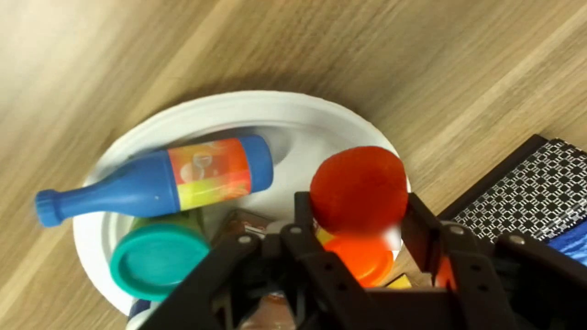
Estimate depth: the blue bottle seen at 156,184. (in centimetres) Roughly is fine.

approximately 16cm

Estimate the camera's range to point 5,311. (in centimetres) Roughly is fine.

approximately 24cm

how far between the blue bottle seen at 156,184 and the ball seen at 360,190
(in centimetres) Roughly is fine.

approximately 10cm

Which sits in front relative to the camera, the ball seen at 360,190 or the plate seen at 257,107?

the ball

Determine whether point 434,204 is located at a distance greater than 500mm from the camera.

no

